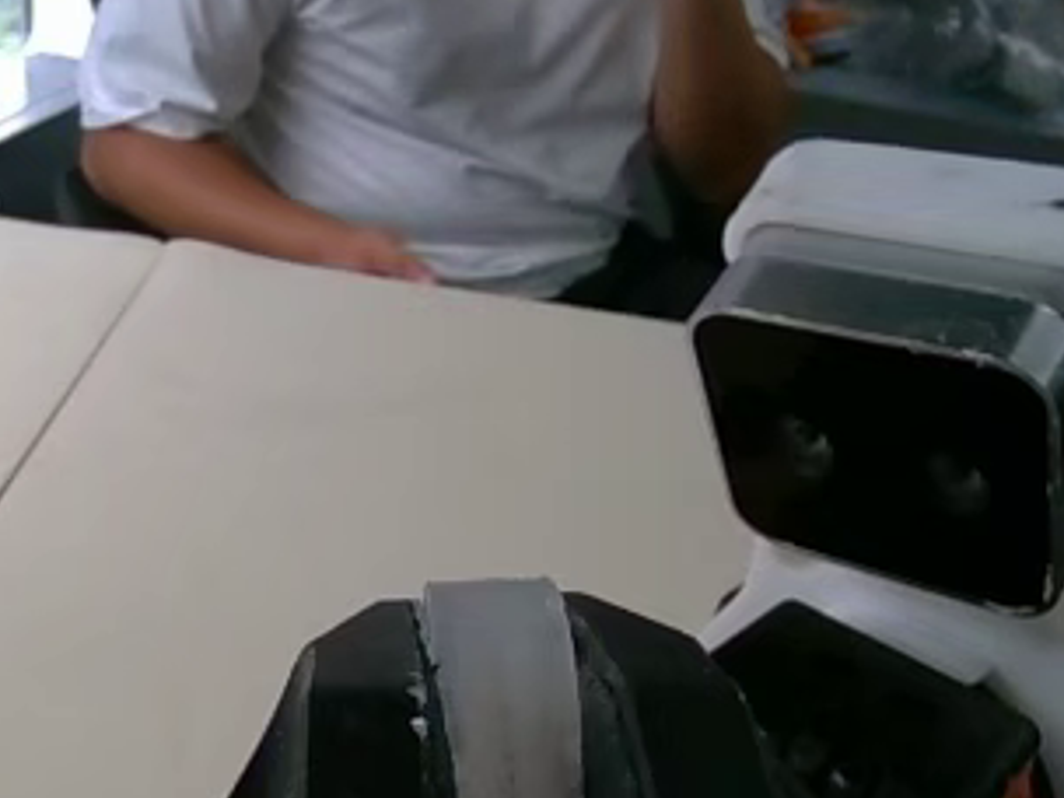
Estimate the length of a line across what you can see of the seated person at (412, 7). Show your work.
Physical span ≈ 49.3 cm
Opposite edges: (99, 7), (761, 7)
Apparent span = 761 - 99 = 662 px
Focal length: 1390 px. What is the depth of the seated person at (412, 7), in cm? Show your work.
Depth = focal length * physical span / apparent span = 1390 * 49.3 / 662 = 103.5 cm
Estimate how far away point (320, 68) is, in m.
0.986
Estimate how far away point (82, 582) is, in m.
0.456
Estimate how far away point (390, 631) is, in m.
0.090
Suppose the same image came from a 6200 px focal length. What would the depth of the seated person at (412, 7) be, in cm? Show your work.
Depth = focal length * physical span / apparent span = 6200 * 49.3 / 662 = 461.7 cm
